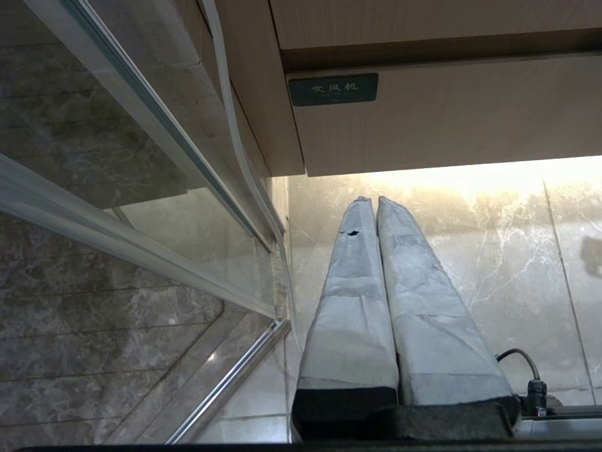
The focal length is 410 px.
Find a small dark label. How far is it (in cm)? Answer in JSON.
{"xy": [333, 90], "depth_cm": 47.1}
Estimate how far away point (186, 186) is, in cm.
37.5
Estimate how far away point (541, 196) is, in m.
0.914
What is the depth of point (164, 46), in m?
0.301
